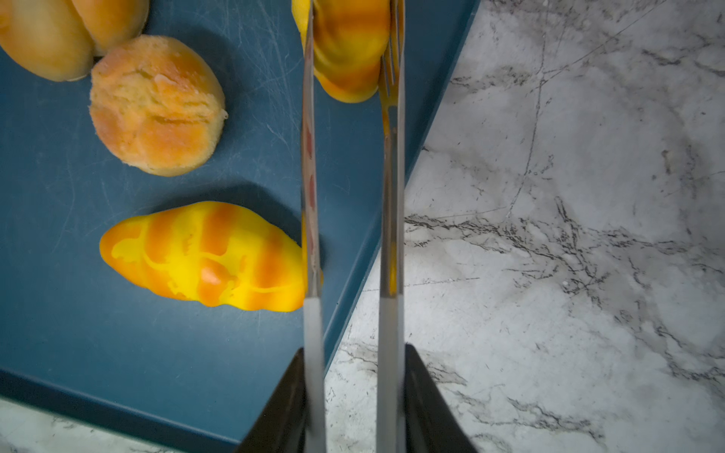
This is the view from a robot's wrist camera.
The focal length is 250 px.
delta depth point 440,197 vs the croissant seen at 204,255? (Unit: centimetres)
around 4.9 centimeters
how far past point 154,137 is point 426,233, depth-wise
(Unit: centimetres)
around 6.1 centimeters
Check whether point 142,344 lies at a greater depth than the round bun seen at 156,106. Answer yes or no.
yes
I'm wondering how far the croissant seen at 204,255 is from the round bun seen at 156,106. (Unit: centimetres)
around 7.3 centimeters
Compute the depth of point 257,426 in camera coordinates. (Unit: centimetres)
around 6.3 centimeters
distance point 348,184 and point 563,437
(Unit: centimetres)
around 28.3 centimeters
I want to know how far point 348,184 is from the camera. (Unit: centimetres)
around 17.5 centimeters
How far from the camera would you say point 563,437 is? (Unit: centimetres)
around 22.5 centimeters
